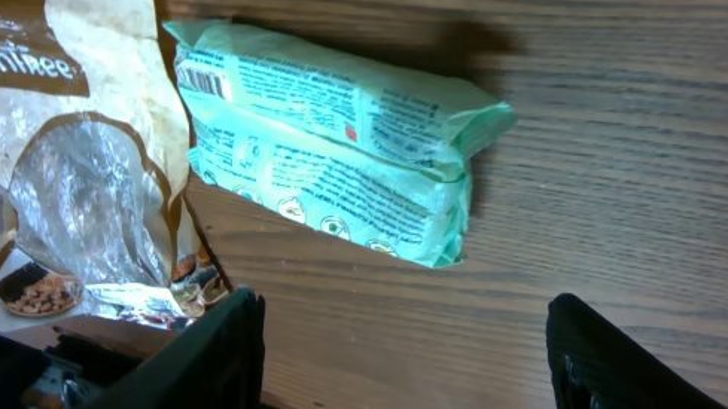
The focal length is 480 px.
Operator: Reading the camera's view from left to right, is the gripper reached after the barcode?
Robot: yes
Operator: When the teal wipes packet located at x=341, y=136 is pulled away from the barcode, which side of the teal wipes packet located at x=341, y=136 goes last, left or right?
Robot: left
